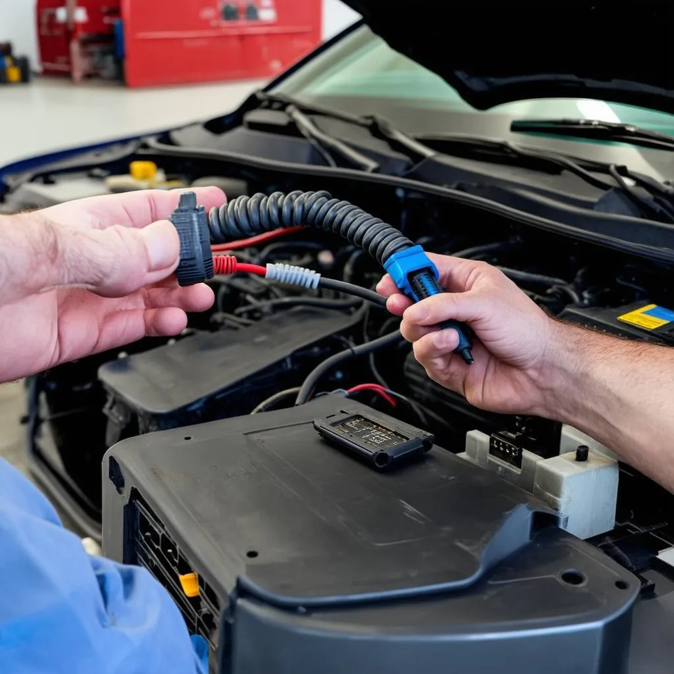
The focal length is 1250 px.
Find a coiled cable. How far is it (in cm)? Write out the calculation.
Position in the image: (307, 215)
Edge pixels: (212, 208), (413, 243)
Span in the image = sqrt((413 - 212)^2 + (243 - 208)^2) = 204 px
Real span ≈ 20.4 cm
Distance from the camera = focal length * real span / span in the image = 1250 * 20.4 / 204 = 125.0 cm
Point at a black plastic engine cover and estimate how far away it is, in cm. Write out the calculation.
Position in the image: (218, 371)
Edge pixels: (106, 410), (357, 320)
Span in the image = sqrt((357 - 106)^2 + (410 - 320)^2) = 267 px
Real span ≈ 33.5 cm
Distance from the camera = focal length * real span / span in the image = 1250 * 33.5 / 267 = 156.8 cm
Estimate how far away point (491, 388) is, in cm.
134.7
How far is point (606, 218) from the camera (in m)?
1.453
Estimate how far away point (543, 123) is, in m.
1.760
